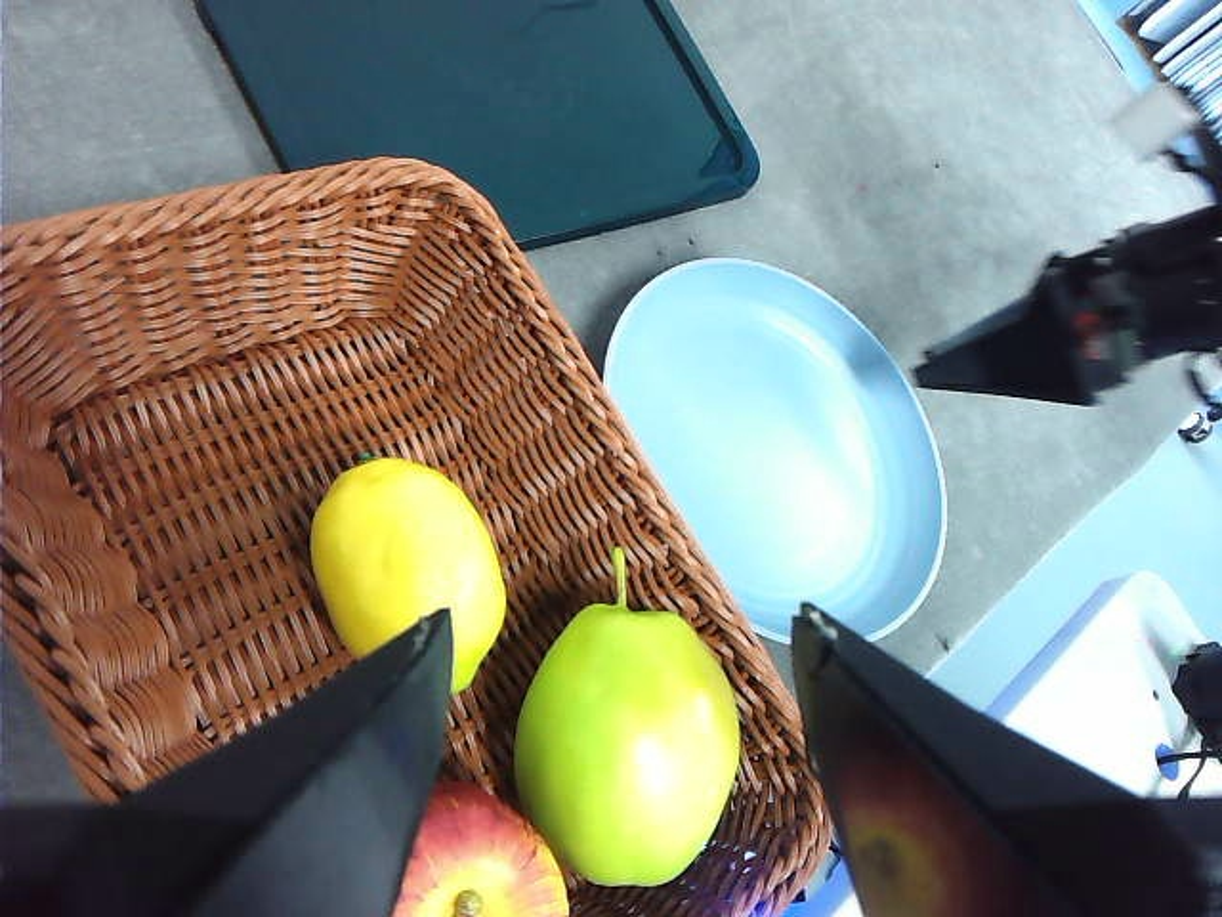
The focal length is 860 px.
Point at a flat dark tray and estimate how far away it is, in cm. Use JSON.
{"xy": [476, 106], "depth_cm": 42.8}
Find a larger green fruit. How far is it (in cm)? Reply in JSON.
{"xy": [627, 746], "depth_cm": 26.1}
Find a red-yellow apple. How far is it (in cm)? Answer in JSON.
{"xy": [476, 860], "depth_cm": 24.6}
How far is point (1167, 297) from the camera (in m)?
0.373
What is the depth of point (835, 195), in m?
0.548
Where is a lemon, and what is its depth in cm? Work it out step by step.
Position in the image: (407, 558)
Edge pixels: (312, 531), (506, 604)
Size in the image = √((506 - 312)² + (604 - 531)²) = 207 px
True size ≈ 6.6 cm
Depth = focal length × true size / size in the image = 860 × 6.6 / 207 = 27.4 cm
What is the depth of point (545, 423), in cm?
33.3
